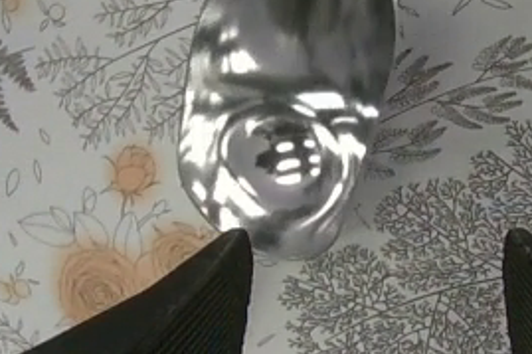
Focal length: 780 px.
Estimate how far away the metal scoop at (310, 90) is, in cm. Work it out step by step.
Physical size ≈ 5.4 cm
Endpoints: (189, 60), (377, 107)
Size in pixels = sqrt((377 - 189)^2 + (107 - 60)^2) = 194 px
Depth = focal length * physical size / size in pixels = 780 * 5.4 / 194 = 21.7 cm
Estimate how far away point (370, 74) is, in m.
0.211
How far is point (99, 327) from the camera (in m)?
0.096
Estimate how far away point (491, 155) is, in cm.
25.9
